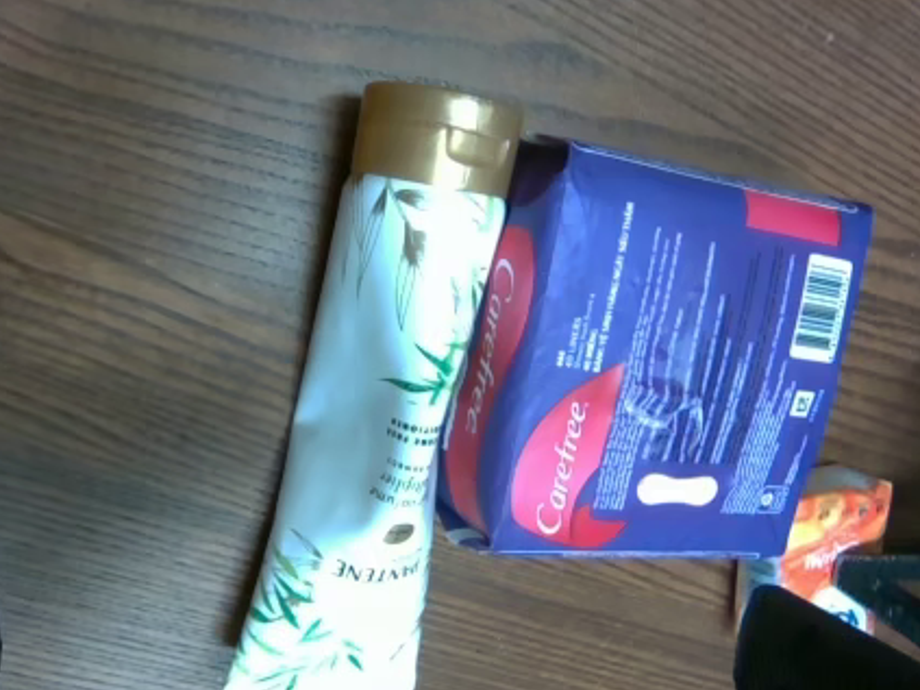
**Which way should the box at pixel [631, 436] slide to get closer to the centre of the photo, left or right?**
left

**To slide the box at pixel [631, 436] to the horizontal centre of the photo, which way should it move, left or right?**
left

